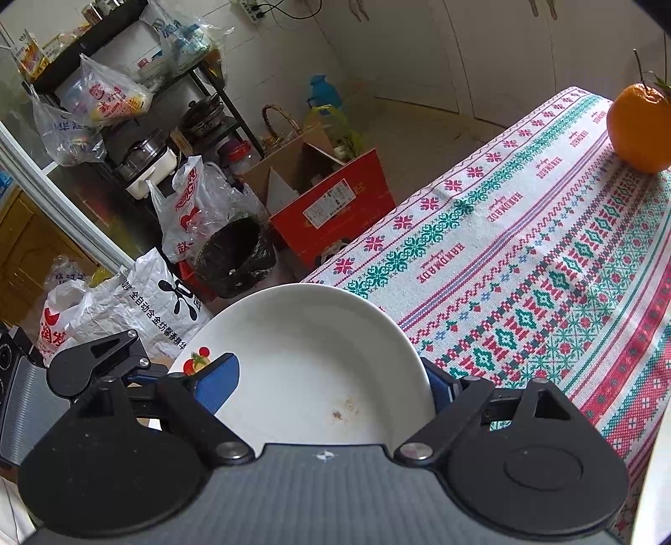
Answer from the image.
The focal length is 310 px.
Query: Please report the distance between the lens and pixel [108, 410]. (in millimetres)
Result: 66 millimetres.
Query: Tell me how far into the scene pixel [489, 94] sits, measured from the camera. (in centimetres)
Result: About 85.9 centimetres from the camera.
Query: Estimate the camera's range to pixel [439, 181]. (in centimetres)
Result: It's roughly 24.2 centimetres from the lens.
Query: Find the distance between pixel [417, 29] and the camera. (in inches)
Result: 33.5 inches, roughly.
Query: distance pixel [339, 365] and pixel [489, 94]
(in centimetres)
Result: Around 118.3 centimetres, point to point.
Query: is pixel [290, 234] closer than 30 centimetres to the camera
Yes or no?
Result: No
